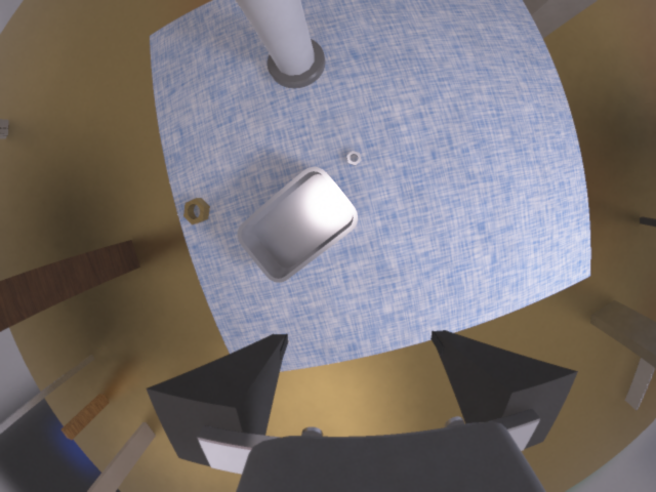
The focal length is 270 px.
range offset the spot at (440, 366) behind the spot at (296, 229) = 82.8 centimetres.
range offset the spot at (180, 355) behind the bin seen at (297, 224) = 93.2 centimetres.
range to the nut seen at (354, 153) = 37.8 centimetres.
